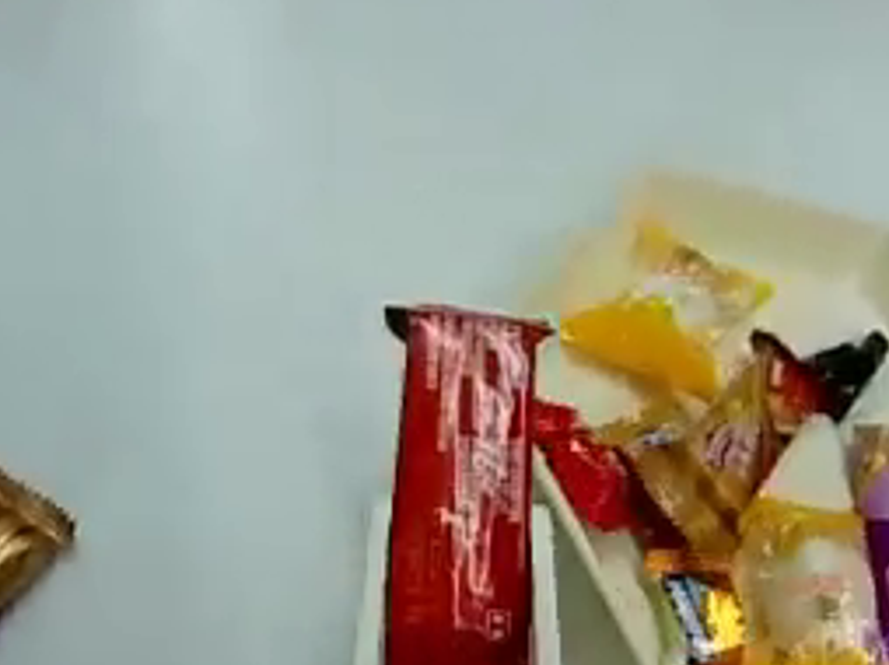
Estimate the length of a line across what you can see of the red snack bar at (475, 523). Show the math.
True span: about 2.4 cm
Opposite edges: (393, 522), (526, 525)
Span in pixels = sqrt((526 - 393)^2 + (525 - 522)^2) = 133 px
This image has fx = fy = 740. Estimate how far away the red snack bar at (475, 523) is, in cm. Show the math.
Depth = focal length * true span / span in pixels = 740 * 2.4 / 133 = 13.4 cm
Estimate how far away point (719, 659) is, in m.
0.175
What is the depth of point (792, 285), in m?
0.265
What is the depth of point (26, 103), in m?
0.321
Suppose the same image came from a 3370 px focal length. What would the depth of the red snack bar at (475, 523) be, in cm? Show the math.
Depth = focal length * true span / span in pixels = 3370 * 2.4 / 133 = 60.8 cm
